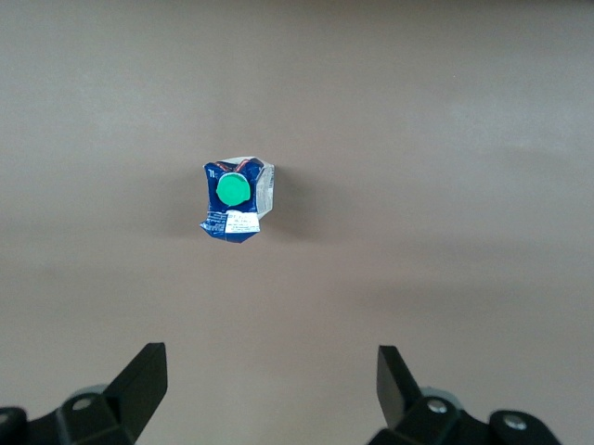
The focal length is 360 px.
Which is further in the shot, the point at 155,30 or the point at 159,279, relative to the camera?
the point at 159,279

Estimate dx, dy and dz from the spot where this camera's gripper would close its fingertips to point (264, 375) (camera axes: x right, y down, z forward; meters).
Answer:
(-0.049, 0.202, 0.455)

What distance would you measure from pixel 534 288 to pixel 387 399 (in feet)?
1.933

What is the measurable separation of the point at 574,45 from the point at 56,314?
0.921 metres

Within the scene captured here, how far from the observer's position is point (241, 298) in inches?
23.38

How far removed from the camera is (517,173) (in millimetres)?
566

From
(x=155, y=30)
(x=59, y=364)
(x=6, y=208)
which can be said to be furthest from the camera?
(x=59, y=364)

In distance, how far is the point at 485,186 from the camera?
22.37 inches

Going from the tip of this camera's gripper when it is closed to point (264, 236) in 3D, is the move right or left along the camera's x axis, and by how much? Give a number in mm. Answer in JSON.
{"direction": "left", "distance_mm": 46}

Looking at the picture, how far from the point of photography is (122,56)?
52.6cm

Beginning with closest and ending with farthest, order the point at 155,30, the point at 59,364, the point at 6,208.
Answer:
1. the point at 155,30
2. the point at 6,208
3. the point at 59,364

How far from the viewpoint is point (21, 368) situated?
1.999 feet

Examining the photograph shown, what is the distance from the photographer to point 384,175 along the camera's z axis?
22.15 inches

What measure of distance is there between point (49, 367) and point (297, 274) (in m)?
0.456

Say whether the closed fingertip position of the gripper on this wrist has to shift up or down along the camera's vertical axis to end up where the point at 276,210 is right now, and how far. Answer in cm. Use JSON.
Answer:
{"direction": "up", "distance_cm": 8.0}

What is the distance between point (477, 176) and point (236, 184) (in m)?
0.401

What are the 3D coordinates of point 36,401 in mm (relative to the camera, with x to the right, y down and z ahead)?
(-458, 311, 621)

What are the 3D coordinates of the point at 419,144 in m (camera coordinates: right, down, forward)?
(0.185, -0.124, 0.555)

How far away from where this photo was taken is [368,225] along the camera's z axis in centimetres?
57.6

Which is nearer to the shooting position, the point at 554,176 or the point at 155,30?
the point at 155,30

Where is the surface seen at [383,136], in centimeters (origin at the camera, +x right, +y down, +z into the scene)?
(13.0, -13.4, 55.2)

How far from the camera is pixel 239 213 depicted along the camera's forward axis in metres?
0.375

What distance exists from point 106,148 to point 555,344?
81.3 cm

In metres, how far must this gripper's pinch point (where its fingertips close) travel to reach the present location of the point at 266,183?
0.355

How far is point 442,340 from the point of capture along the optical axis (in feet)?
2.011

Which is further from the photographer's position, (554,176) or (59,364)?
(59,364)

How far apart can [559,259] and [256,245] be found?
1.645 feet
